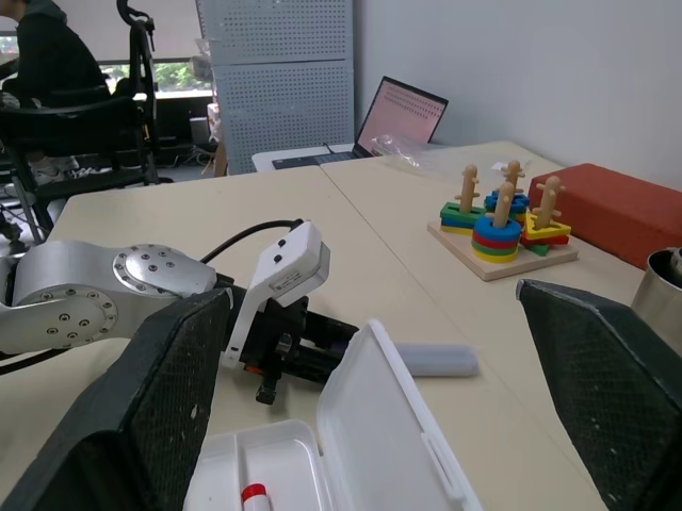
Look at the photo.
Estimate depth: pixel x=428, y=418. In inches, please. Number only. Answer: 7.4
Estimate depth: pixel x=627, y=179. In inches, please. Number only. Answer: 21.8
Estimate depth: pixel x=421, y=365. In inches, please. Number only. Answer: 12.9
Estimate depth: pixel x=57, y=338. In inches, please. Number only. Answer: 10.0
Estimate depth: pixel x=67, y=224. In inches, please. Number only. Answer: 22.5
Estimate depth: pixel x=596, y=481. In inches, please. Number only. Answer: 2.9
